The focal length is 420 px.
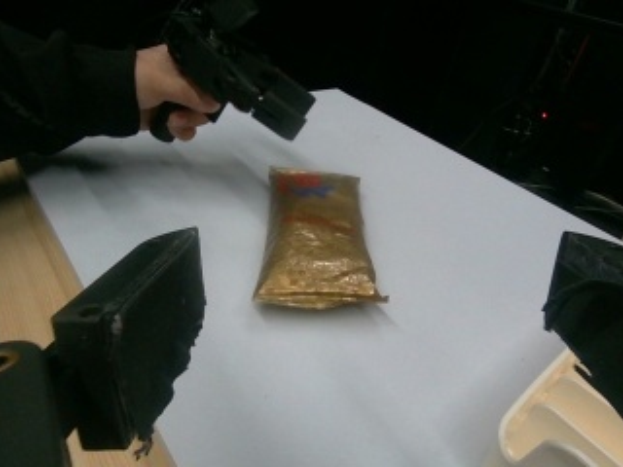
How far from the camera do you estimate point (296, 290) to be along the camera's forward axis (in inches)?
11.88

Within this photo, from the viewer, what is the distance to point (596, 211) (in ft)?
5.910

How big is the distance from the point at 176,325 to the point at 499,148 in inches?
75.65

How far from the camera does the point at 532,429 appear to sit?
0.203 meters

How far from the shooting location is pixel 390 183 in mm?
496

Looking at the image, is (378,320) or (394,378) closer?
(394,378)

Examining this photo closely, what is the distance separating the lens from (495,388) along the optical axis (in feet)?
0.914

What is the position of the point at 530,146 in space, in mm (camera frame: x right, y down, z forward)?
(1000, -395, 1873)

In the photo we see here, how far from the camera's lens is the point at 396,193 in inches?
18.80

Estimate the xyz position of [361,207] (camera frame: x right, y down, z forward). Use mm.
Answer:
(53, -28, 444)

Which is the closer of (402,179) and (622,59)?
(402,179)

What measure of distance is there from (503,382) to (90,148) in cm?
45.7

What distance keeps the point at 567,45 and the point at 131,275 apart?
2080 mm

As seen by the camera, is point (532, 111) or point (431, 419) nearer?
point (431, 419)

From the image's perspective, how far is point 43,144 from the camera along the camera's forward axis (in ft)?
1.245

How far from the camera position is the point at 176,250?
0.275 ft

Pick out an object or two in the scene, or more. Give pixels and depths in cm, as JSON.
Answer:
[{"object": "packet", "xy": [314, 242], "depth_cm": 33.8}]

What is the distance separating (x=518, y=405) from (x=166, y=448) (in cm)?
18.3
